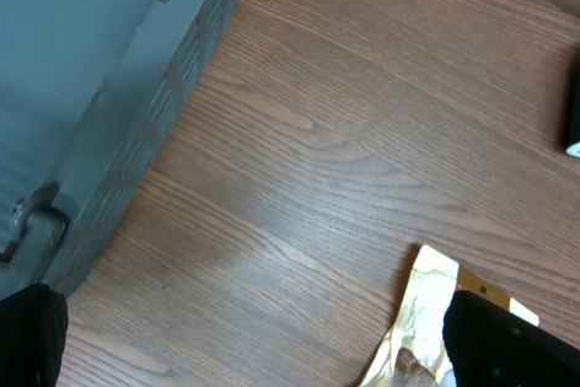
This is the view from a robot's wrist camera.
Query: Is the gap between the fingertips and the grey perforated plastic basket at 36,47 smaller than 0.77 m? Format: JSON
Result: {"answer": true}
